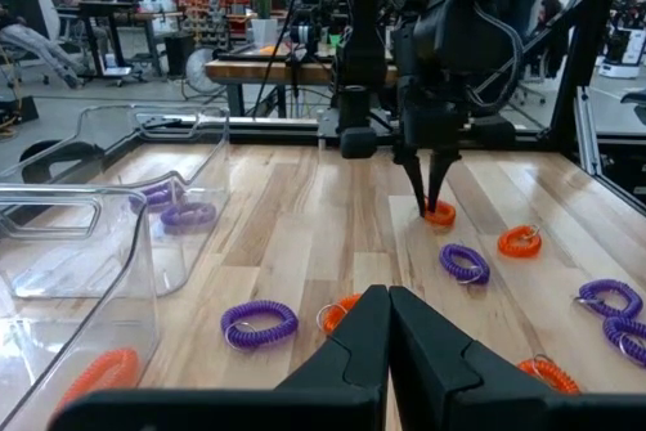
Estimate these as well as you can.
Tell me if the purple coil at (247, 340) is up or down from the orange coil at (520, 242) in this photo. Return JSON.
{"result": "down"}
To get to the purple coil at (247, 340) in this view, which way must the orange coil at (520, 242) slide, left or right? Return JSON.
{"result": "left"}
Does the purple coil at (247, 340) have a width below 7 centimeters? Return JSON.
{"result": true}
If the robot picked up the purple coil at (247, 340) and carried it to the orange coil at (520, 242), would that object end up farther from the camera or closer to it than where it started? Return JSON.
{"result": "farther"}
